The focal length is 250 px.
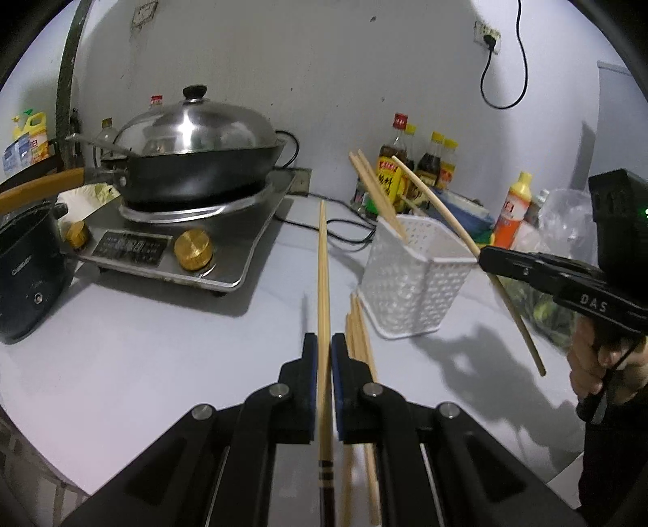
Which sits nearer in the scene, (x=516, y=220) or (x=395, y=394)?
(x=395, y=394)

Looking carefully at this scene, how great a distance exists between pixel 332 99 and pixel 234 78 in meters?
0.265

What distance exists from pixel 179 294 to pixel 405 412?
0.311 metres

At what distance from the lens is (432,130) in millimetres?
533

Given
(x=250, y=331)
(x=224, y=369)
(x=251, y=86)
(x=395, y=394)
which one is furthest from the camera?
(x=251, y=86)

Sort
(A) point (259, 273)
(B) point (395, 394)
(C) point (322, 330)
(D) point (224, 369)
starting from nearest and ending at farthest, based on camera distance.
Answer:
(B) point (395, 394) < (C) point (322, 330) < (D) point (224, 369) < (A) point (259, 273)

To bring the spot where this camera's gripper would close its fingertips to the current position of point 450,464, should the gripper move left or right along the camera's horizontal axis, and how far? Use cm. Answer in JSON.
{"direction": "right", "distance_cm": 3.5}

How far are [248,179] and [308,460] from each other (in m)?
0.345

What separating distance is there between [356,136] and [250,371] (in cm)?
58.7

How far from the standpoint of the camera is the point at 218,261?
244 mm

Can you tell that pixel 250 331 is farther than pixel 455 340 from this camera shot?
No

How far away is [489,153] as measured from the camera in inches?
21.48

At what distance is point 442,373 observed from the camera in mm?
250

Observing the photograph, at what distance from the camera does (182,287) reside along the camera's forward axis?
0.303 metres

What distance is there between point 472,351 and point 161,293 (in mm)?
428

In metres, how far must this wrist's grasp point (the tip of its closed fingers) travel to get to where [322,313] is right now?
0.016

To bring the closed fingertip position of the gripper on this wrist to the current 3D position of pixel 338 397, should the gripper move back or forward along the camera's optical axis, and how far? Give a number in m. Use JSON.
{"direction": "back", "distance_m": 0.052}

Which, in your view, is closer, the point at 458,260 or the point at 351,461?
the point at 351,461

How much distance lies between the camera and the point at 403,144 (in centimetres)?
47.8

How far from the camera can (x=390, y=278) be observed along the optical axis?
0.862ft

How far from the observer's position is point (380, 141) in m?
0.567

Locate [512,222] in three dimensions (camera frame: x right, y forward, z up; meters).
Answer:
(0.384, 0.380, 0.108)

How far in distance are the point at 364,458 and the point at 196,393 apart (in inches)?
6.40

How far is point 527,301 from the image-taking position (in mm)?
341

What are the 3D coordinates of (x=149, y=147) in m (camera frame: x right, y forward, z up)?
(-0.213, 0.224, 0.160)

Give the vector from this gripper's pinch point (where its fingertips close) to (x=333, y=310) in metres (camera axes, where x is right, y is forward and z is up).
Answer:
(0.016, 0.183, -0.008)

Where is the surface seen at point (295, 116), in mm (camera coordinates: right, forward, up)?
(-63, 533, 404)
